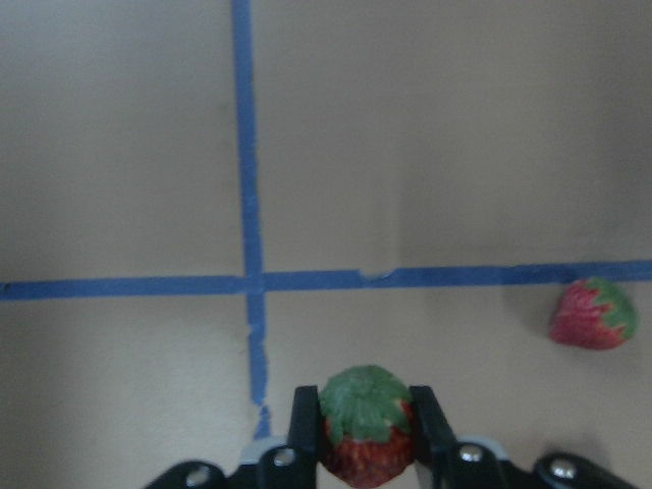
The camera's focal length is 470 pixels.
Q: 40 cm: is the spot at [213, 238] farther than that from the camera?
A: No
Q: From this vantage point, how far off is the spot at [176, 351] in cm?
A: 24.3
Q: Can you tell how far the spot at [620, 469] is from the camera in cm?
A: 22.3
Q: Along the viewing direction, how far away is the spot at [361, 194] in cm?
A: 23.4
Q: What depth would a depth sensor at the camera report for the spot at [240, 259] in cm?
A: 24.0
